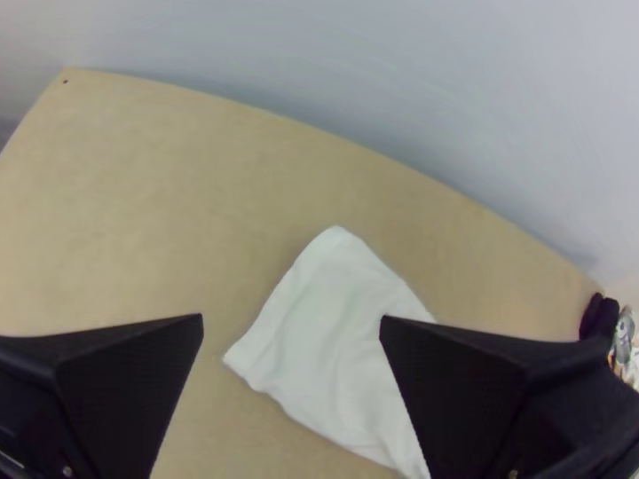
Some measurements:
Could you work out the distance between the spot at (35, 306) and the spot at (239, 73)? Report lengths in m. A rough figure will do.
About 0.31 meters apart.
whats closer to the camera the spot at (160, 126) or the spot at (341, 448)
The spot at (341, 448) is closer.
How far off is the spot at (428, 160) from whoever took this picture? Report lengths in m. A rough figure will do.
Maybe 0.39 meters.
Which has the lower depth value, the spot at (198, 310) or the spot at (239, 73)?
Going with the spot at (198, 310).
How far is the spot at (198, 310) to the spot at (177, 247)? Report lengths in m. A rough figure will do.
Straight line: 0.06 meters.
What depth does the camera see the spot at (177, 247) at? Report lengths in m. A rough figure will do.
Maybe 0.24 meters.
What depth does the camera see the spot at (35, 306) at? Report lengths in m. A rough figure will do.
0.17 meters or so.
